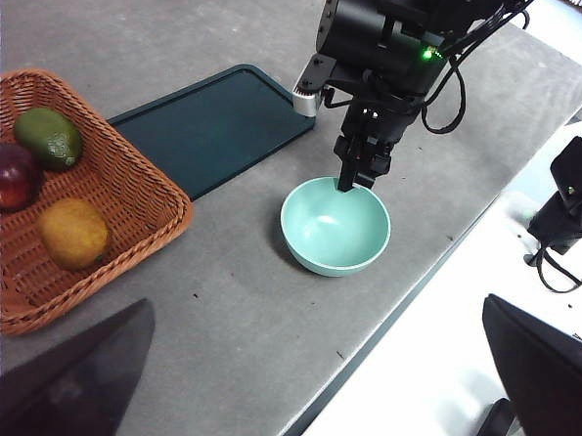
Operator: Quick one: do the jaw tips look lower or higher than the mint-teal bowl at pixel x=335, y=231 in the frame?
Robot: lower
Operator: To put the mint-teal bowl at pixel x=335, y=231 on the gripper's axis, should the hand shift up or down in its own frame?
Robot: down
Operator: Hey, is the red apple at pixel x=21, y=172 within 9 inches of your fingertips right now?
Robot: no
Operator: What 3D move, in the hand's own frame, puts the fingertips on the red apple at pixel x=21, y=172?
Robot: left 29.4 centimeters / down 5.5 centimeters / forward 31.4 centimeters
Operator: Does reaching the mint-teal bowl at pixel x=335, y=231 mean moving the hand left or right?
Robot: right
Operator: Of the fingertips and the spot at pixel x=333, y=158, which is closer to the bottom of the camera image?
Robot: the fingertips
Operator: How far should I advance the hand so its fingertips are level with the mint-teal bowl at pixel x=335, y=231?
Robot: 38.3 centimeters
